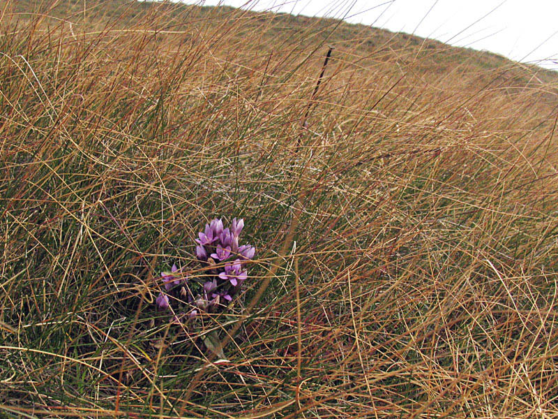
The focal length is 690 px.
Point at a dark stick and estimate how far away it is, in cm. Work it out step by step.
Pixel: (314, 95)
Opposite edges: (296, 151), (330, 46)
Size in pixels = √((330 - 296)² + (151 - 46)²) = 110 px
Actual size ≈ 20.0 cm
Depth = focal length · actual size / size in pixels = 690 · 20.0 / 110 = 125.5 cm
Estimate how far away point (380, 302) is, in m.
0.96
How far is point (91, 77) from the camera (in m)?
1.07
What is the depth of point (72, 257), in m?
0.87
